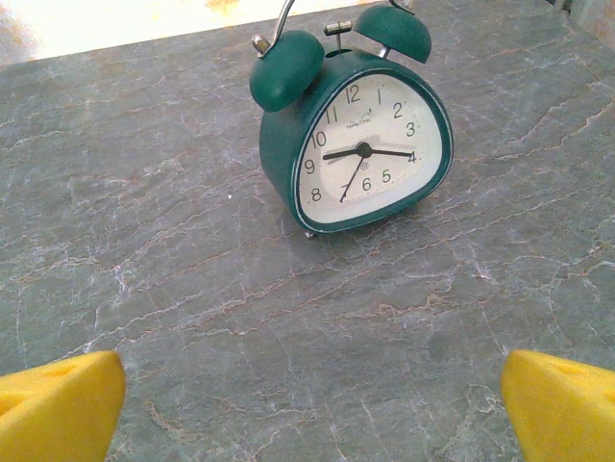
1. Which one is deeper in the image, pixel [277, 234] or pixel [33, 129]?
Pixel [33, 129]
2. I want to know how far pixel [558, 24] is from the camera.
32.0 cm
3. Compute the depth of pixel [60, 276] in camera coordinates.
20.8 cm
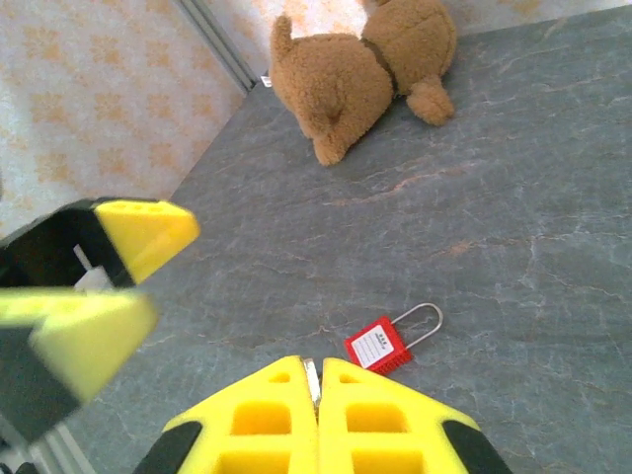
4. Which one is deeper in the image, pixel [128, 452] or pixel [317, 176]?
Pixel [317, 176]
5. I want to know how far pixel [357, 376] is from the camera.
8.1 cm
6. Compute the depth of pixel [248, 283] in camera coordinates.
47.1 cm
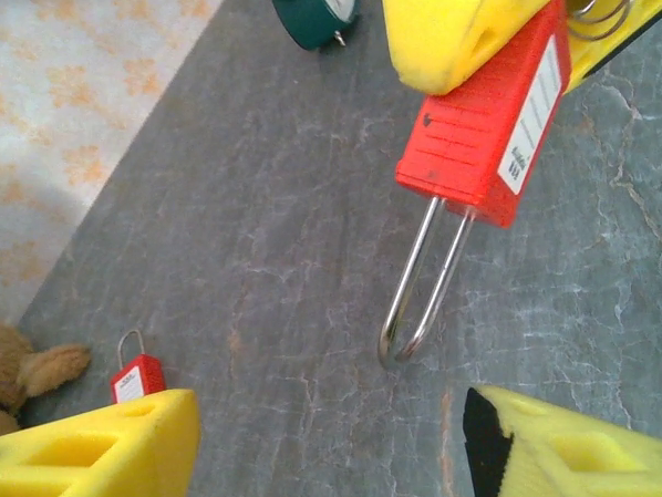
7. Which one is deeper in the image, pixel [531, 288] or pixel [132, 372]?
Pixel [132, 372]
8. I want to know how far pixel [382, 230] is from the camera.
31.7 cm
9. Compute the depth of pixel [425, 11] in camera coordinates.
8.2 cm
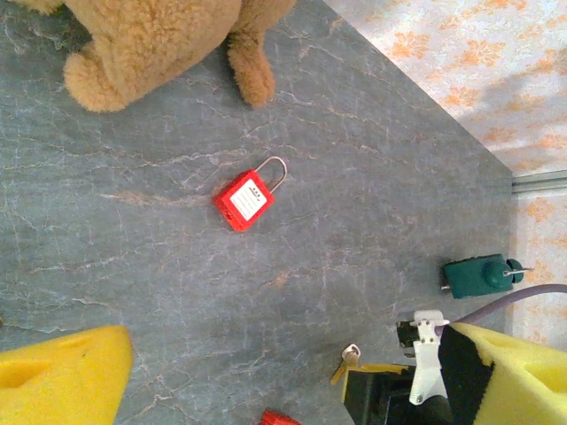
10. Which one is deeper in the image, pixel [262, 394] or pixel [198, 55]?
Pixel [262, 394]
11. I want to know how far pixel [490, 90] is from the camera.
52.8 cm
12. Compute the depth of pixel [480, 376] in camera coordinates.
7.4 cm
